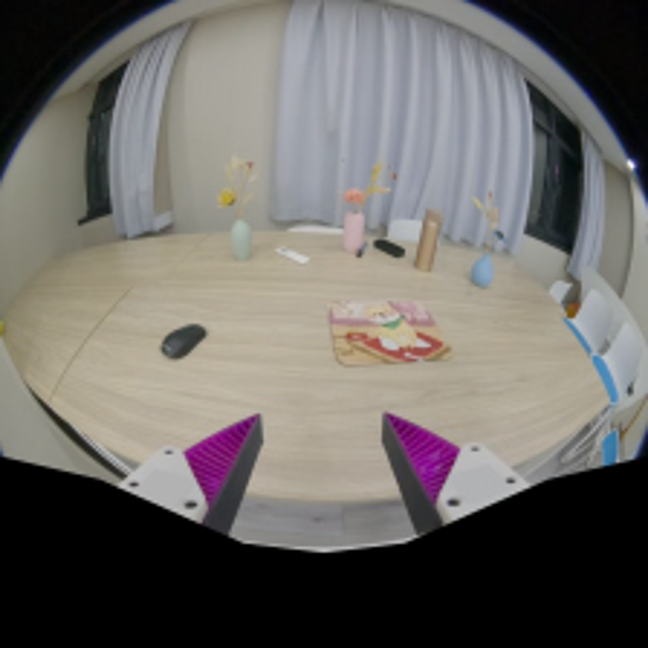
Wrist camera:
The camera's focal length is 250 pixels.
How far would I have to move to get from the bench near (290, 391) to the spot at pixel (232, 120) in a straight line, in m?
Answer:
Approximately 1.450m
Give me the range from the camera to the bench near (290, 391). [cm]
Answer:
Approximately 40.4cm
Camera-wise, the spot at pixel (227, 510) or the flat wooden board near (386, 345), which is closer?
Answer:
The spot at pixel (227, 510)
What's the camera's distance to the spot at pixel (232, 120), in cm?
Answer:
Approximately 98.7cm
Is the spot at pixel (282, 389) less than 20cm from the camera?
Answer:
No
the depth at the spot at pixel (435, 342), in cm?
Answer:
Approximately 52.2cm
